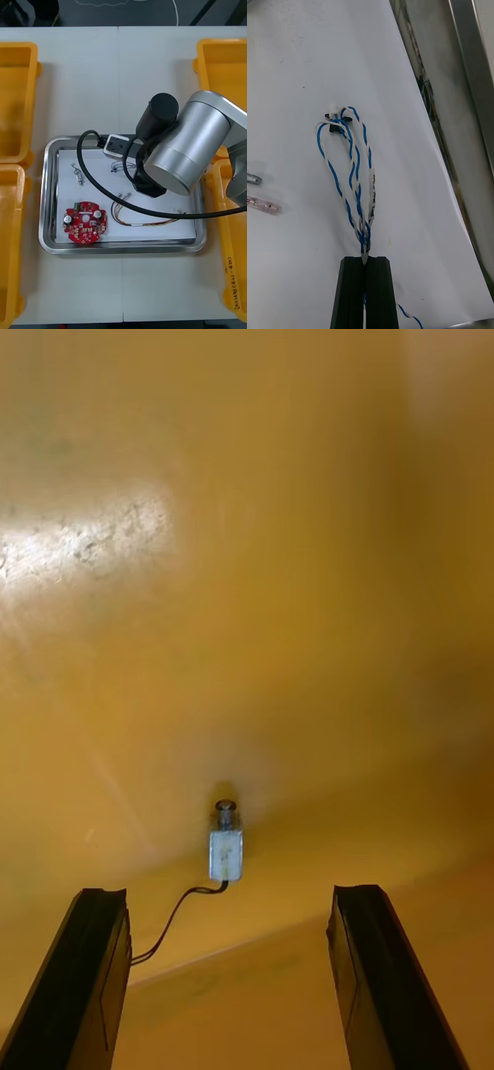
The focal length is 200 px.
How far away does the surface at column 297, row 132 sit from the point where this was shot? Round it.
Roughly 12 cm
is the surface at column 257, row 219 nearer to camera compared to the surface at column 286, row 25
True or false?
False
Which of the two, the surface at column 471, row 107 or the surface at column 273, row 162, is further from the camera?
The surface at column 273, row 162
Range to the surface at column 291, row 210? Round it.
Roughly 13 cm
